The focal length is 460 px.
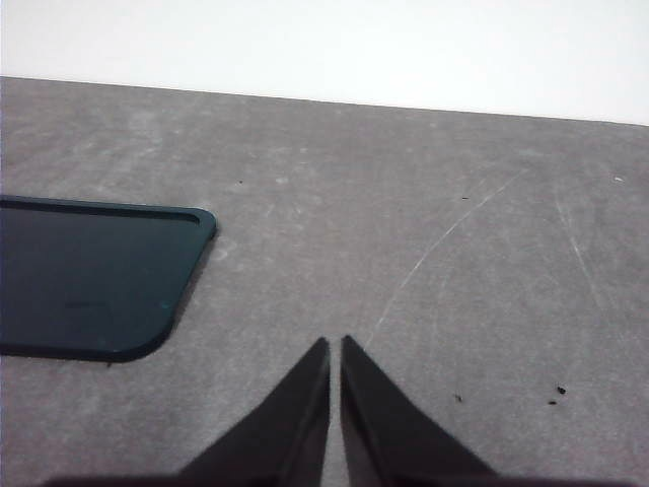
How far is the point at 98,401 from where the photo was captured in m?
0.234

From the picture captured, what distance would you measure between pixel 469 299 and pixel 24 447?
267 millimetres

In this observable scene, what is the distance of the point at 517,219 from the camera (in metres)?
0.418

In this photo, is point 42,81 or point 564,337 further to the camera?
point 42,81

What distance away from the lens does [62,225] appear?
359 mm

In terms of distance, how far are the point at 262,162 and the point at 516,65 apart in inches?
15.42

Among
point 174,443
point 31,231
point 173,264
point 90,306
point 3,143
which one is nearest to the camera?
point 174,443

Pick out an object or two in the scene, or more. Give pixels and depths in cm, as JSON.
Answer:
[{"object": "dark tray", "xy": [92, 275], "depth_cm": 31.1}]

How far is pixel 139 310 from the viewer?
28.4cm

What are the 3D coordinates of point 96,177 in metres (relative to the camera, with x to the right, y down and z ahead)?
(-0.222, -0.061, 0.433)

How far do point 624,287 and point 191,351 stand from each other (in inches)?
12.26

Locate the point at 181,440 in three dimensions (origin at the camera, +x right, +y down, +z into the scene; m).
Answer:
(-0.072, 0.095, 0.219)

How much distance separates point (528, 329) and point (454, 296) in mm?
51

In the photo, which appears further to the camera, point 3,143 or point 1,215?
point 3,143

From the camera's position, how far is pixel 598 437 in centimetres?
23.5

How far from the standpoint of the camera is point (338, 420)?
23.2 cm

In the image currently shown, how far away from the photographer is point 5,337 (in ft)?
0.850

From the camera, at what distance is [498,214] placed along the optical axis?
42.5 cm
